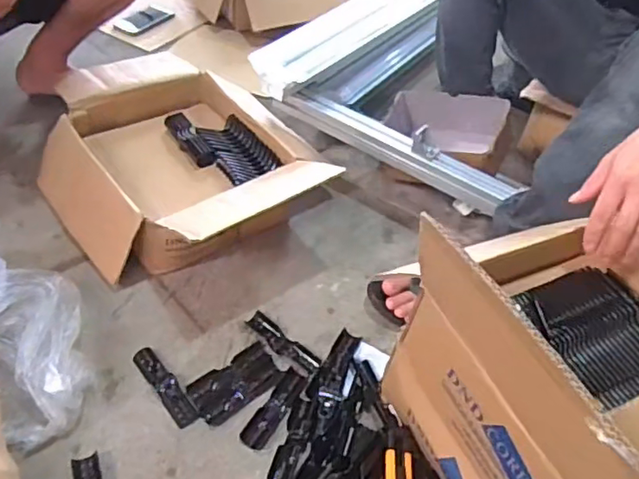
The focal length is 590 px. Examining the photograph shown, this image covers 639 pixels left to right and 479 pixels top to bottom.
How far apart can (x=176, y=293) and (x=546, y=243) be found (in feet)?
1.765

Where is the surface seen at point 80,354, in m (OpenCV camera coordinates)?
(-0.331, 0.159, 0.790)

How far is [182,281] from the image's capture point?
3.040ft

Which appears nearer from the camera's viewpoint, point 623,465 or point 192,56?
point 623,465

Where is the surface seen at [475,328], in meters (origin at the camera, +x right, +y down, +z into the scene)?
(0.142, 0.082, 0.551)

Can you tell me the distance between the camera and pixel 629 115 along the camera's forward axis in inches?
29.71

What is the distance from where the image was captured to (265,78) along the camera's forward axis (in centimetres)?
103.9

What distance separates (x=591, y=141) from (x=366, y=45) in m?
0.527

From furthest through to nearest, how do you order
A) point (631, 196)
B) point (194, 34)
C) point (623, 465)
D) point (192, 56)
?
point (194, 34) > point (192, 56) > point (631, 196) > point (623, 465)

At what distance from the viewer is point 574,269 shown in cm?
72.3

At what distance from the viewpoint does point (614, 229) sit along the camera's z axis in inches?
25.53

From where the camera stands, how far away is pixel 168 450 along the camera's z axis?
736 mm

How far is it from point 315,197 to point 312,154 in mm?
84

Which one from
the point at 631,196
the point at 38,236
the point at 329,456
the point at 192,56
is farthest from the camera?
the point at 192,56

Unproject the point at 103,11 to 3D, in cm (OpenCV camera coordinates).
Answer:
(-41.4, -43.5, 108.9)

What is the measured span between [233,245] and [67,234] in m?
0.286

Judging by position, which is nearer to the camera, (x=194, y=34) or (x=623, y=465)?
(x=623, y=465)

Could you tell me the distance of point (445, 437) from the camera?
681mm

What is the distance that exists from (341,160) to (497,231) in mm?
408

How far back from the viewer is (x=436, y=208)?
1133mm

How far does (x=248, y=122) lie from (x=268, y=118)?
74mm

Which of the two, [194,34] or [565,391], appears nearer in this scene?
[565,391]

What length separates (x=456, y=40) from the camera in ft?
3.512
